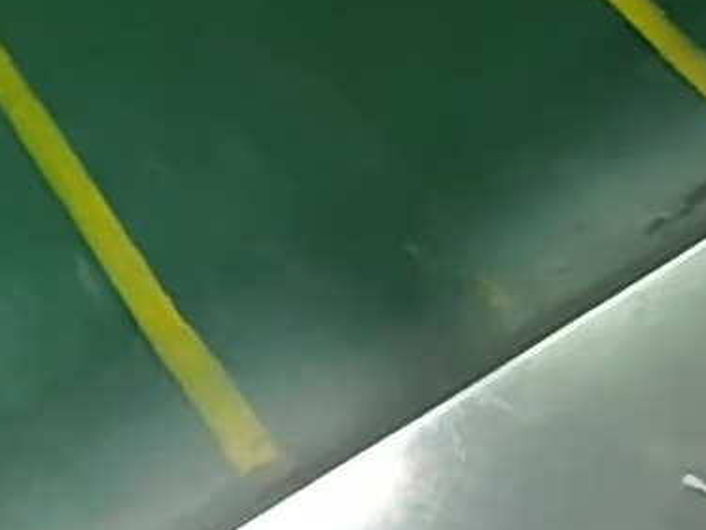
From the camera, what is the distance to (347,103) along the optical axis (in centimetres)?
81.6

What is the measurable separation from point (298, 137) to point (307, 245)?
0.270 ft

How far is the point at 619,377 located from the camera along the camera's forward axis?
0.649 metres

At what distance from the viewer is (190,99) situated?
0.808 meters

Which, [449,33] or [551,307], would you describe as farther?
[449,33]

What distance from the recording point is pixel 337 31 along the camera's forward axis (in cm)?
84.5

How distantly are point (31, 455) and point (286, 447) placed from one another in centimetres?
13.2

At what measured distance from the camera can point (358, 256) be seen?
742 mm

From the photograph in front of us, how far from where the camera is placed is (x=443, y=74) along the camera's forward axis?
824mm

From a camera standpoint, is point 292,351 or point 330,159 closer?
point 292,351

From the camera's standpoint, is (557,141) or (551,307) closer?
(551,307)

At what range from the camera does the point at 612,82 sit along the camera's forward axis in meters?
0.809

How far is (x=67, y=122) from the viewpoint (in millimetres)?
793

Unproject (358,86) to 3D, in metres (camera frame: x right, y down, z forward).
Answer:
(0.004, -0.111, 0.825)

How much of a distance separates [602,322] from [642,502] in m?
0.103

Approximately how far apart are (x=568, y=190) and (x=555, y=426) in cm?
18.1

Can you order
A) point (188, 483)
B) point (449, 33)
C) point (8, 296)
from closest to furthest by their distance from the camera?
1. point (188, 483)
2. point (8, 296)
3. point (449, 33)

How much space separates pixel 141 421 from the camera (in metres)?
0.677

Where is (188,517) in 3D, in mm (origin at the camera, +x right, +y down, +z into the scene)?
(-83, 127, 645)

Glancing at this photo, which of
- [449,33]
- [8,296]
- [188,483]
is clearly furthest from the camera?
[449,33]

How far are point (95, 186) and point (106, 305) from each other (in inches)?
3.35

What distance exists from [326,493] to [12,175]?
0.938 ft

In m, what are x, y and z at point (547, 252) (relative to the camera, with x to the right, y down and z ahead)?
(0.109, -0.006, 0.725)
